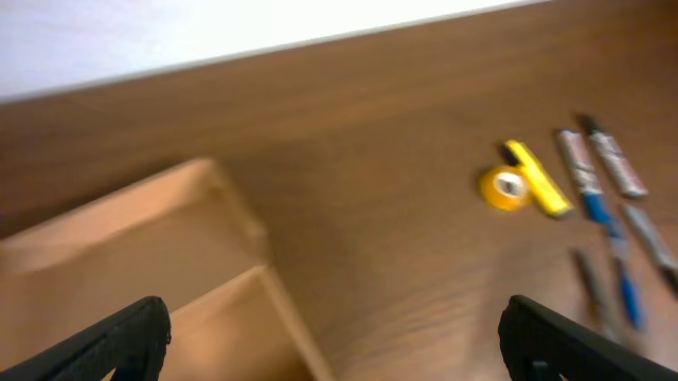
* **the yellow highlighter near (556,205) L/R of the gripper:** Right.
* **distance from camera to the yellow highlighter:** 17 inches.
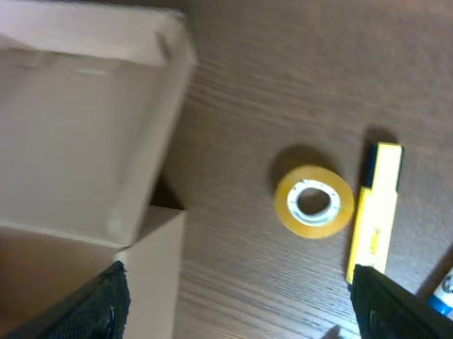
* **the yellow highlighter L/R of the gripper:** Right.
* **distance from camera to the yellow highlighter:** 9 inches.
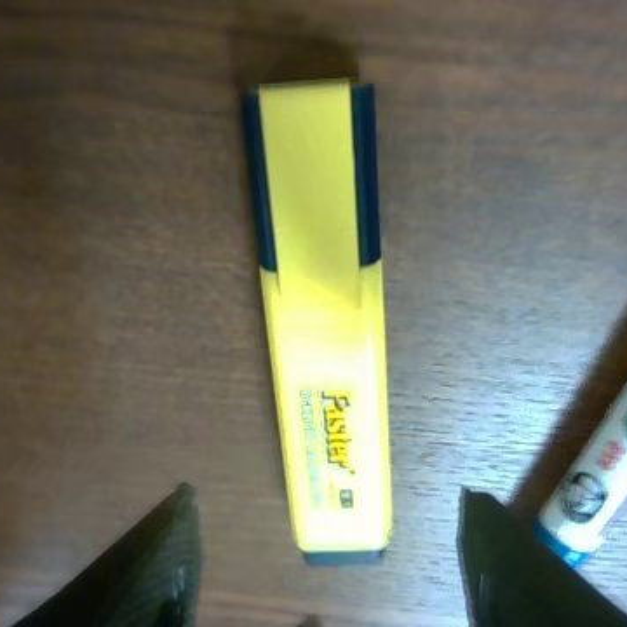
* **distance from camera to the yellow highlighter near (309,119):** 4 inches.
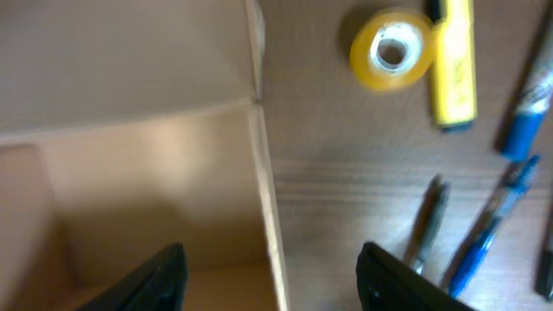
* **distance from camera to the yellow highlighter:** 8 inches.
